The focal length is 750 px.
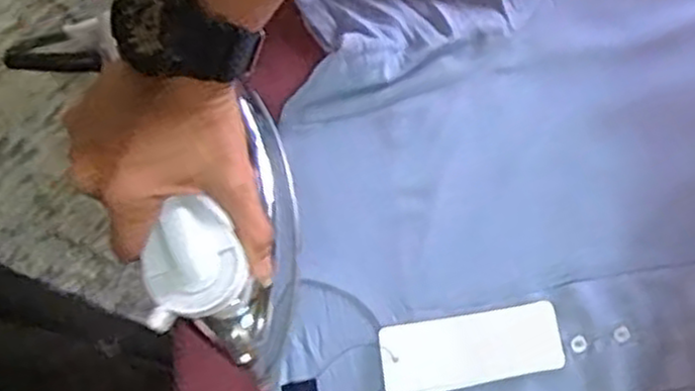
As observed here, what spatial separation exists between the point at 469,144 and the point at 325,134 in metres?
0.107

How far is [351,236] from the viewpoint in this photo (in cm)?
53.8

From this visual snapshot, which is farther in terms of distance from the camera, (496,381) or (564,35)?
(564,35)

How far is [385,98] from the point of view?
1.843 feet

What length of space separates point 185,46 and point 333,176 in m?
0.205

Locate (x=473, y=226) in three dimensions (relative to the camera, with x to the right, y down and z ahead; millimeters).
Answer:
(90, 22, 527)

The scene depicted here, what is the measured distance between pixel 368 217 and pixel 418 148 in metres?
0.064

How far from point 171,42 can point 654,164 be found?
0.345 meters

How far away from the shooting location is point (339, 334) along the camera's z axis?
51.4 centimetres

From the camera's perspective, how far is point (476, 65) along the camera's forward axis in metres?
0.560

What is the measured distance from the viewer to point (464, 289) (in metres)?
0.513

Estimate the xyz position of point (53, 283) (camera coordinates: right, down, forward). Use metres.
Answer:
(-0.371, 0.112, 0.987)

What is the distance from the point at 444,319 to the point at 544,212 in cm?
10.5

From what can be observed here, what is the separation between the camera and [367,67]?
1.807 feet

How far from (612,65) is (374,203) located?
20.8cm

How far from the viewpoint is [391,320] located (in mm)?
515

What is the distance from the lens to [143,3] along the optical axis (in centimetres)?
37.0

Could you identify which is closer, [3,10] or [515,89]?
[515,89]

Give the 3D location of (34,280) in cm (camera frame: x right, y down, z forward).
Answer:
(-37.9, 10.4, 95.0)

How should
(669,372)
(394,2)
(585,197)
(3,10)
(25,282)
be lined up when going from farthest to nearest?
(25,282) > (3,10) > (394,2) > (585,197) > (669,372)

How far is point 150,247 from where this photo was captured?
1.331 feet

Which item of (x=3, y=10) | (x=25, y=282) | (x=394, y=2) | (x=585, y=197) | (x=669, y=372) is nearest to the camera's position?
(x=669, y=372)

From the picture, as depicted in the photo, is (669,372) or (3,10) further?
(3,10)
